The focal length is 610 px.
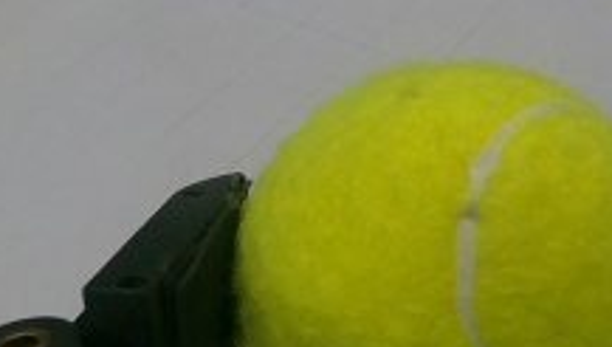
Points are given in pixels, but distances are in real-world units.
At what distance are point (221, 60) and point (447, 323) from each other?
0.633ft

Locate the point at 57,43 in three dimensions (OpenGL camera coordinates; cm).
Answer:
(-9.5, 5.0, -25.8)

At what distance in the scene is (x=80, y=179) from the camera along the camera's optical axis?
204 mm

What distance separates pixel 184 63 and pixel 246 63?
0.023 metres

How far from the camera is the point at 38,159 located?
0.699 feet

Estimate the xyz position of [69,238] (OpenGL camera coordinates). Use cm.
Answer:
(-6.7, -1.9, -18.8)

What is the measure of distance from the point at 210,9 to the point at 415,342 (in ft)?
0.735

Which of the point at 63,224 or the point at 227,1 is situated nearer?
the point at 63,224

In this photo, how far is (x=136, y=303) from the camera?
0.208 feet

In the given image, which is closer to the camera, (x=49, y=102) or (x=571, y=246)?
(x=571, y=246)

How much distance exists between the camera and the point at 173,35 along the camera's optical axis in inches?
9.85

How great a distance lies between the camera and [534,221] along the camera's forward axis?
0.177ft

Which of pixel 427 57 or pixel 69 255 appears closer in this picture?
pixel 69 255

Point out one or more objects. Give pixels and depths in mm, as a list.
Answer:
- yellow tennis ball [458,286]: 55 mm

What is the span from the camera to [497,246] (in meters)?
0.054

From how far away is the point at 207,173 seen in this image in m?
0.197

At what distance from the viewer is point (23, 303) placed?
17.5 cm
